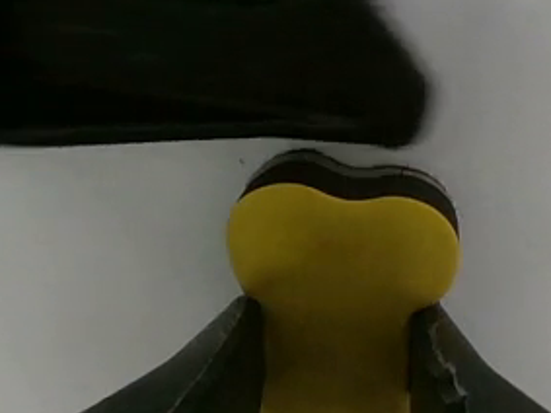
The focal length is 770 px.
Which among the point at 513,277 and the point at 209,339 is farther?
the point at 513,277

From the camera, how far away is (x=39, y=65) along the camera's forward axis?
0.404ft

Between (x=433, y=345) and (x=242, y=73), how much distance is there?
0.179ft

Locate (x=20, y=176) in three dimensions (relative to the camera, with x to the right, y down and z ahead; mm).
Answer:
(-51, -6, 163)

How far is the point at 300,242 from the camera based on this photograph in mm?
134

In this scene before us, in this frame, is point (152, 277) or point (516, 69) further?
point (152, 277)

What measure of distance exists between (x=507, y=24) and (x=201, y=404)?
84 mm

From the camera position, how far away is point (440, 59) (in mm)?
137

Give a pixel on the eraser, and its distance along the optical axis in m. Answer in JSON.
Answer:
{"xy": [337, 336], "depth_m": 0.140}

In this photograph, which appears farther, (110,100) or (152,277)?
(152,277)

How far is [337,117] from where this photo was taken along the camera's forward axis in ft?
0.45

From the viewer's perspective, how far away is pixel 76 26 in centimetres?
12.0

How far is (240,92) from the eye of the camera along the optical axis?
13.1 cm

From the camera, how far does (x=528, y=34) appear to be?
0.13 m

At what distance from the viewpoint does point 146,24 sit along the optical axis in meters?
0.12

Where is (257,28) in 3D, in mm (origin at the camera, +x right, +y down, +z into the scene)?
(-3, -29, 126)

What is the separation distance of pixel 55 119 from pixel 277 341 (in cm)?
5.5

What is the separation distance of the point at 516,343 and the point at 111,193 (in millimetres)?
91
